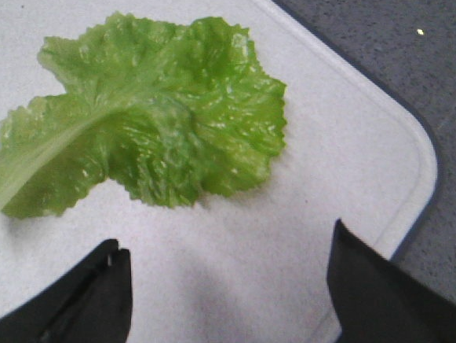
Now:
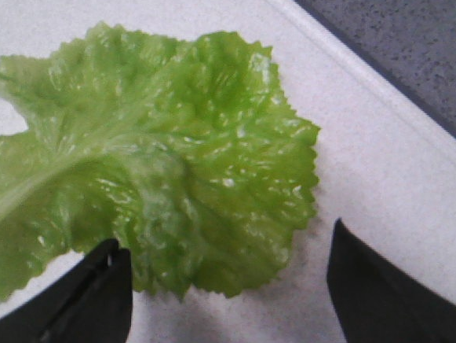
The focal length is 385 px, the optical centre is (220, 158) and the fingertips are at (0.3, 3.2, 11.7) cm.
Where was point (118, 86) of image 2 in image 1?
[133, 59]
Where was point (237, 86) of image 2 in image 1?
[224, 58]
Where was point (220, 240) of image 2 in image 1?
[218, 163]
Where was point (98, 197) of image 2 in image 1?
[125, 140]
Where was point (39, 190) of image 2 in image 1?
[82, 134]
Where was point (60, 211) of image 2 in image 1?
[99, 148]
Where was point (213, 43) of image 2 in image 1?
[205, 25]
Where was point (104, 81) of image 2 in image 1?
[123, 56]
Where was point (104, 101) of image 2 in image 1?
[124, 70]
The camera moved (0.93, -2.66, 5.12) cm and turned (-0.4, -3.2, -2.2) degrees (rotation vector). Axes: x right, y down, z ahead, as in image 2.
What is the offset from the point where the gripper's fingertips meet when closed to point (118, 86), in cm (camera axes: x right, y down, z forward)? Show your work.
Same point in image 1: (133, 59)
Lens distortion: small
Without the rotation = (133, 59) rotated by (0.4, 3.2, 2.2) degrees = (159, 54)
Disparity in x = 159 - 118 = 41 px
Pixels from centre = 159 - 220 = -61 px
Depth = (focal length · move right - pixels from centre · move ahead) / disparity = (385 · 0.93 - (-61) · 5.12) / 41 = (358.05 - (-312.32)) / 41 = 670.37 / 41 = 16.4 cm
Right of the camera = (x - centre x) · depth / focal length = (118 - 220) · 16.4 / 385 = -4.3 cm
Down from the camera = (y - centre y) · depth / focal length = (86 - 158) · 16.4 / 385 = -3.1 cm
From the fingertips = (right, down, depth) - fingertips = (-4.3, -3.1, 16.4) - (0.3, 3.2, 11.7) = (-4.6, -6.3, 4.7) cm
Is that point where the fingertips would close? no
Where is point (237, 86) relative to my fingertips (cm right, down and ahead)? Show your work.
Same point in image 1: (224, 58)
Lens distortion: small
Without the rotation = (224, 58) rotated by (0.4, 3.2, 2.2) degrees = (249, 56)
Disparity in y = 56 - 86 = -30 px
Pixels from centre = 56 - 158 = -102 px
Depth = (focal length · move down - pixels from centre · move ahead) / disparity = (385 · (-2.66) - (-102) · 5.12) / (-30) = (-1024.1 - (-522.24)) / (-30) = -501.86 / (-30) = 16.7 cm
Right of the camera = (x - centre x) · depth / focal length = (237 - 220) · 16.7 / 385 = 0.7 cm
Down from the camera = (y - centre y) · depth / focal length = (86 - 158) · 16.7 / 385 = -3.1 cm
From the fingertips = (right, down, depth) - fingertips = (0.7, -3.1, 16.7) - (0.3, 3.2, 11.7) = (0.4, -6.3, 5.0) cm
Is that point where the fingertips would close? no
